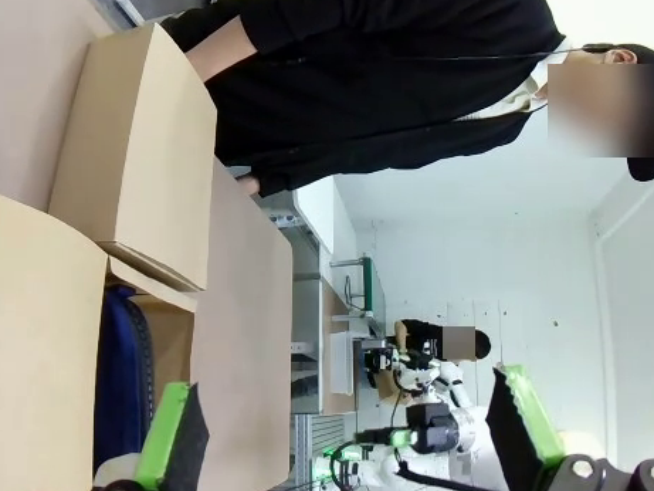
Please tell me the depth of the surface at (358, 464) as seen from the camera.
Roughly 208.7 centimeters

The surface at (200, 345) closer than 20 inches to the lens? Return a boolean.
False

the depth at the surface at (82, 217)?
Roughly 42.2 centimeters

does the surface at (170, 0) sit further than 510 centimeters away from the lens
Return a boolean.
False

